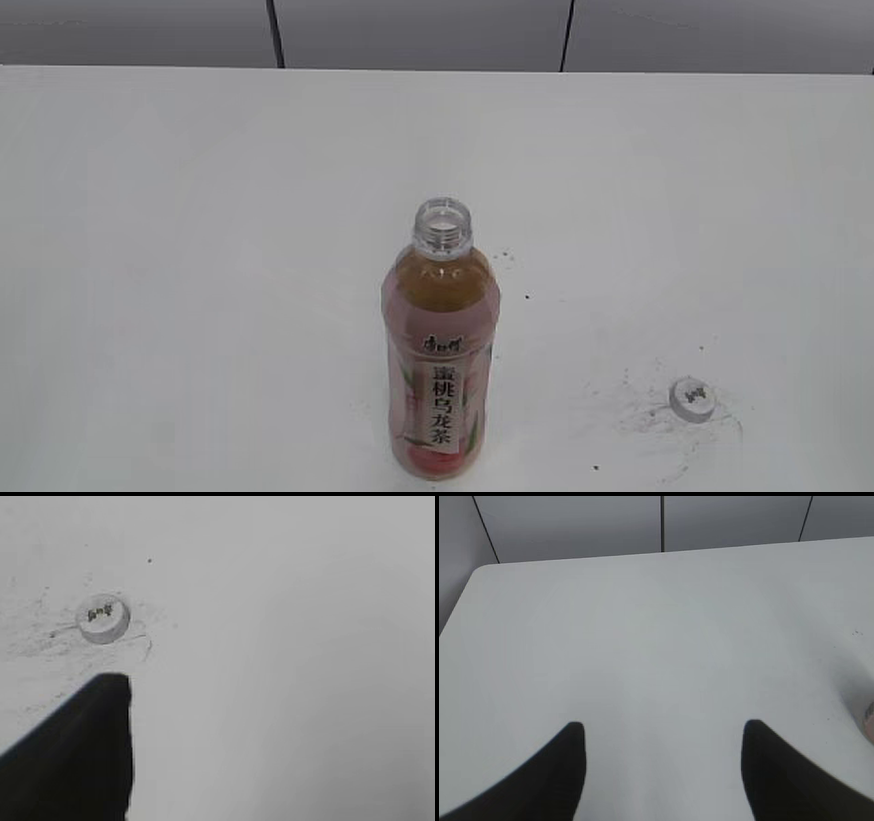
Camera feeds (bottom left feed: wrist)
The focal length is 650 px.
From the jaws, how far left or right is the small white cap @ [105, 618] (centimetres)?
Answer:
left by 11.0
Along the line the hand is pointing, how far ahead of the fingertips does the small white cap @ [105, 618] lie (centimetres)? Leave out the unit.
Answer:
26.1
